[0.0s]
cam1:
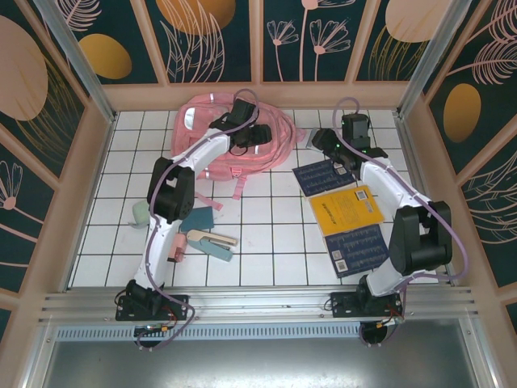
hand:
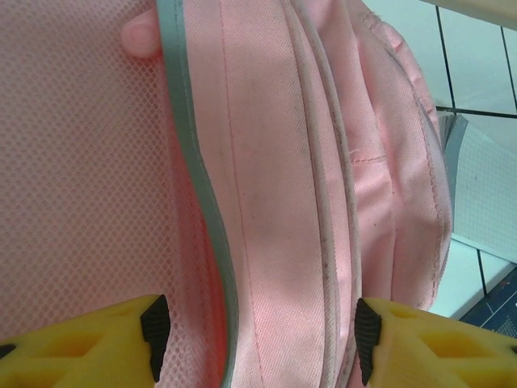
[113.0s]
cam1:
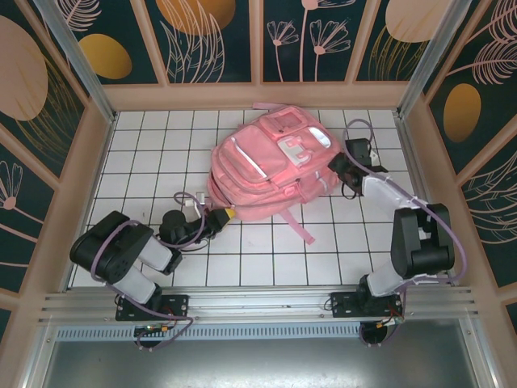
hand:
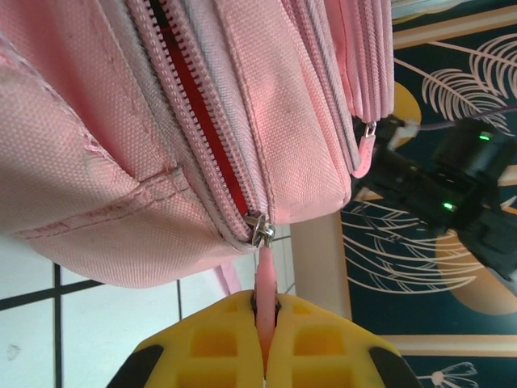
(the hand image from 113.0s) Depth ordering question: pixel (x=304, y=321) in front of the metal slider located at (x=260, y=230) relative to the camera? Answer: Yep.
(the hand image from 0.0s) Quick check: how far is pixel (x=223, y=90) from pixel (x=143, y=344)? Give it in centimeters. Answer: 8.5 cm.
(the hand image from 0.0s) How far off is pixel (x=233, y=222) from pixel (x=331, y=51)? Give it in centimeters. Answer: 10.1 cm.
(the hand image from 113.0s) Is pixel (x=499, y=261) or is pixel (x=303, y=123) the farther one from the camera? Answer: Pixel (x=499, y=261).
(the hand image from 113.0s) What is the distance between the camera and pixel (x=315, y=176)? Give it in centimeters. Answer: 12.3 cm.
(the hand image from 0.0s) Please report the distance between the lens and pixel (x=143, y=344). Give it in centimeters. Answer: 7.5 cm.
